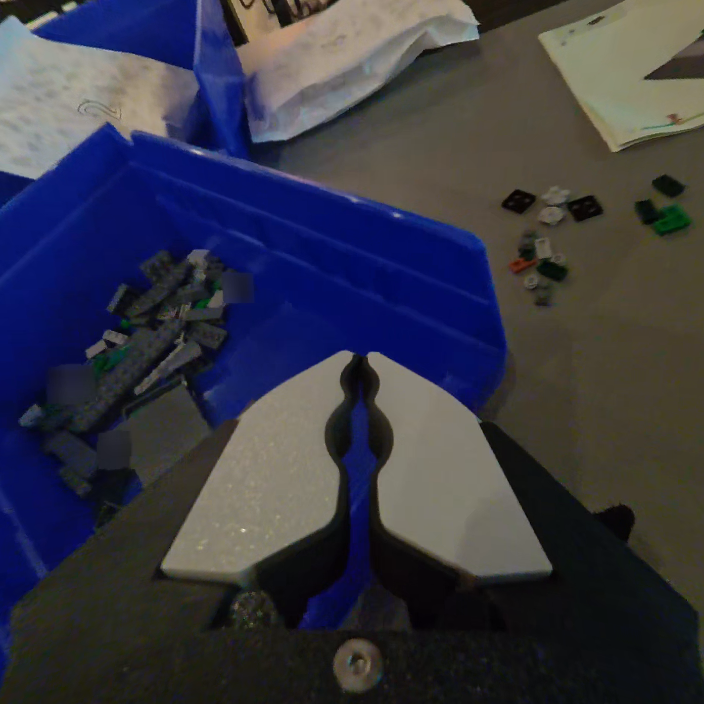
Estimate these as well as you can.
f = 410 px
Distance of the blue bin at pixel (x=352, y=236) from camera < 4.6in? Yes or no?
no
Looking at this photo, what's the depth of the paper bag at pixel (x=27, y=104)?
15.5in
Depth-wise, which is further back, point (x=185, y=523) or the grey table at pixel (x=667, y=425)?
the grey table at pixel (x=667, y=425)
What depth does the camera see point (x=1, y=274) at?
10.7in
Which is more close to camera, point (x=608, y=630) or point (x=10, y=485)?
point (x=608, y=630)
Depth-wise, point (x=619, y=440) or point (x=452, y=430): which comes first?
point (x=452, y=430)
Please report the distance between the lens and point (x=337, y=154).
14.8in
